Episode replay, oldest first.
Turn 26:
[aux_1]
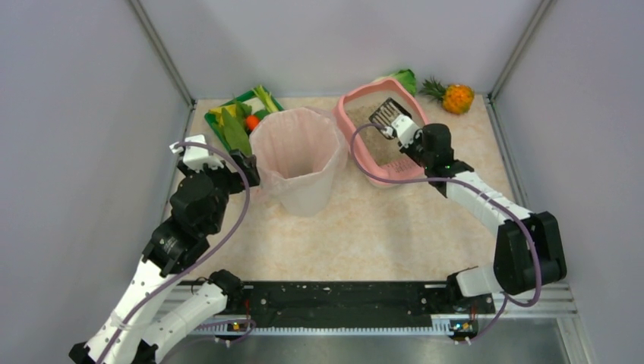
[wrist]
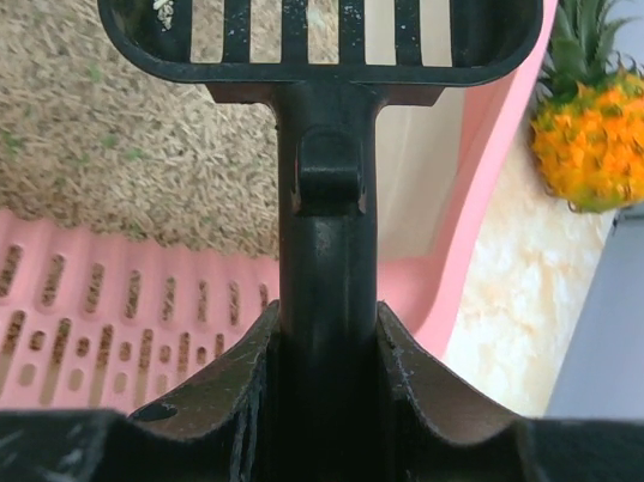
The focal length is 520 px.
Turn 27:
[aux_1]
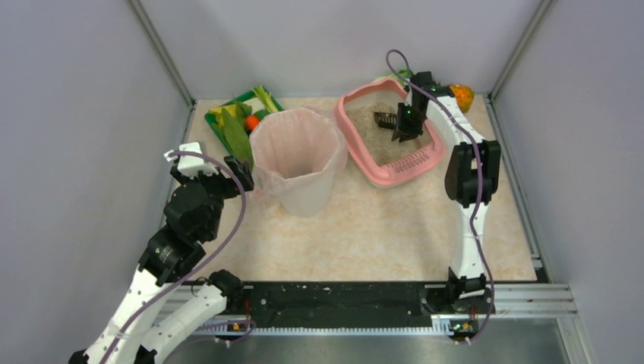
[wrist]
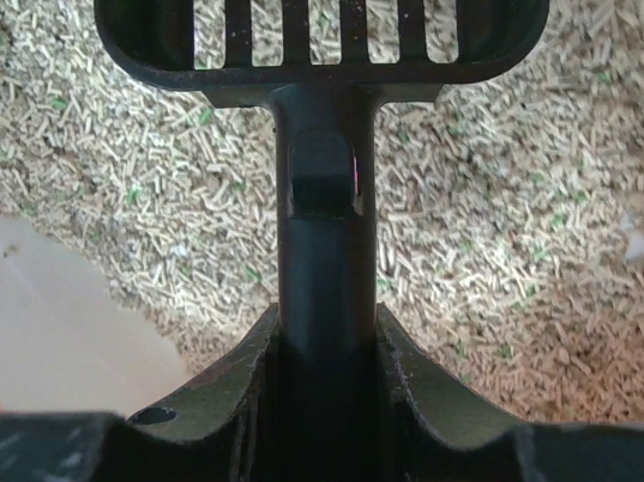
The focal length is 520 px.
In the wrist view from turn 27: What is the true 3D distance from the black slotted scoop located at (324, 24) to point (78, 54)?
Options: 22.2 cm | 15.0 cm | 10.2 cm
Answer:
10.2 cm
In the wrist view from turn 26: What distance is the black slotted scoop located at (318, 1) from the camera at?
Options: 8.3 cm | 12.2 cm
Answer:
12.2 cm
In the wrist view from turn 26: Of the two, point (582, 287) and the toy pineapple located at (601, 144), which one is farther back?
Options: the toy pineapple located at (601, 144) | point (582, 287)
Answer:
point (582, 287)
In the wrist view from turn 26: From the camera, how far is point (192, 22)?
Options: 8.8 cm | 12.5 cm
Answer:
12.5 cm
